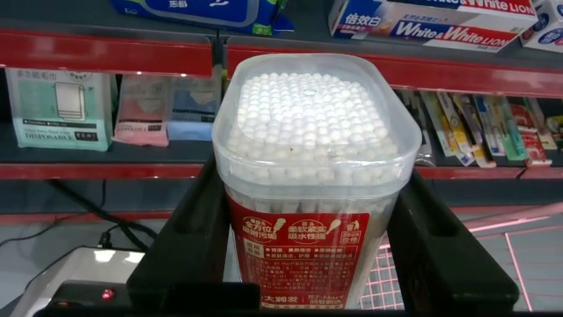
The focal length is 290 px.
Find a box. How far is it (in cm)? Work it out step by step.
Position in the image: (464, 25)
Opposite edges: (329, 25), (530, 25)
Apparent size = 530 − 329 = 201 px
True size ≈ 23.5 cm
Depth = focal length × true size ÷ apparent size = 290 × 23.5 ÷ 201 = 33.9 cm
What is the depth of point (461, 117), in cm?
81.0
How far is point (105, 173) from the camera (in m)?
0.689
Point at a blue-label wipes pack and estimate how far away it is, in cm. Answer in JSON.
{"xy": [251, 17], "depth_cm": 29.4}
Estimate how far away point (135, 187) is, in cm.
106.5
